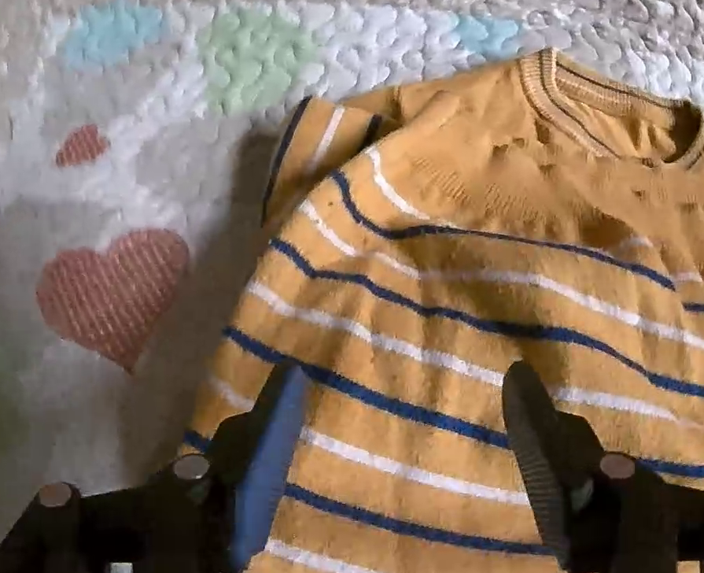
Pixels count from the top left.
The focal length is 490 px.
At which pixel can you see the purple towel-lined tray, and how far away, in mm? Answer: Can't see any purple towel-lined tray.
Camera distance of the small mustard sweater at [527, 284]? Report lengths in mm. No need to be exact. Number only. Answer: 171
Where in the image do you see the pale quilted mat, and how far from the camera (in mm)? Answer: [134, 95], 309 millimeters
